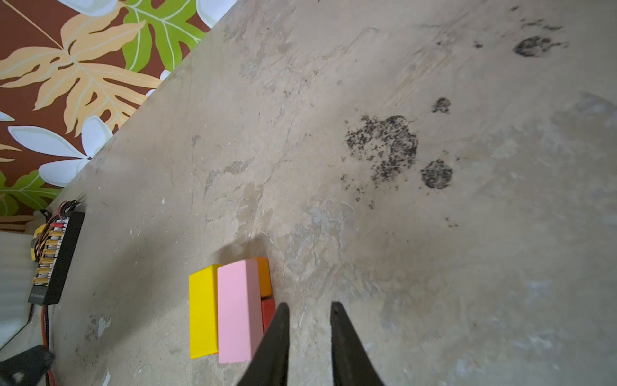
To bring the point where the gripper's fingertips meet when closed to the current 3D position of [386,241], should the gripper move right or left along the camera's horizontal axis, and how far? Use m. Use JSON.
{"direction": "right", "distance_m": 0.055}

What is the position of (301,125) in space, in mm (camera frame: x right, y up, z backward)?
(-6, 60, -209)

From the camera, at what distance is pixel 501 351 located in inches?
4.35

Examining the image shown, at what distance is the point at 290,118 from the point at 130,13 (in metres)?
0.33

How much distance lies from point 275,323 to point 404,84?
7.02 inches

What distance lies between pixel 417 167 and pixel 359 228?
0.189ft

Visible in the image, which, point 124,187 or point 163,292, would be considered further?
point 124,187

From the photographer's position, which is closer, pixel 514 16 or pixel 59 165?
pixel 514 16

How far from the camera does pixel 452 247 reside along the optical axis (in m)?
0.13

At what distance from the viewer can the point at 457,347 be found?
0.388ft

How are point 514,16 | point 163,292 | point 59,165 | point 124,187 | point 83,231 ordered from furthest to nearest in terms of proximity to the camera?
point 59,165 → point 83,231 → point 124,187 → point 163,292 → point 514,16

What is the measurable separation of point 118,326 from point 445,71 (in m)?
0.42

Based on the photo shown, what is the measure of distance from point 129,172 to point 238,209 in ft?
0.85

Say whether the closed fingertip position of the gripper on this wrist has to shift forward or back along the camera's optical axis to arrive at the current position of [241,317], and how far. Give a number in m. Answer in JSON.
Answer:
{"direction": "forward", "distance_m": 0.056}

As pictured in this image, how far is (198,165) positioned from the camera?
269 mm

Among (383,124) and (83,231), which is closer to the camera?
(383,124)

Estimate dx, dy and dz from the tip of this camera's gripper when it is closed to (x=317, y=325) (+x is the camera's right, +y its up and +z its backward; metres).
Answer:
(0.008, -0.039, -0.060)

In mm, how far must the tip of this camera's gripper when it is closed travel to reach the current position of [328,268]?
69

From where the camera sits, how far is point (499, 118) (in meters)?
0.14

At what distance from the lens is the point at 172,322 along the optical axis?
22.1cm

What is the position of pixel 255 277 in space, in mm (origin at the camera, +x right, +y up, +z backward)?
(-39, -60, -163)

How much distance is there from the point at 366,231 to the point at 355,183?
36mm

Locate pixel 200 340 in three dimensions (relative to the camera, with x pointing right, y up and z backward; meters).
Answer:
(-0.080, -0.104, -0.162)

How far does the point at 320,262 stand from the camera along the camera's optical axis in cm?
16.5

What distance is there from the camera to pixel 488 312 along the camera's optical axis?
11.6 cm

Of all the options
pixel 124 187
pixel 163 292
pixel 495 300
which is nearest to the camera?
pixel 495 300

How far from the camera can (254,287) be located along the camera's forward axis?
0.16 m
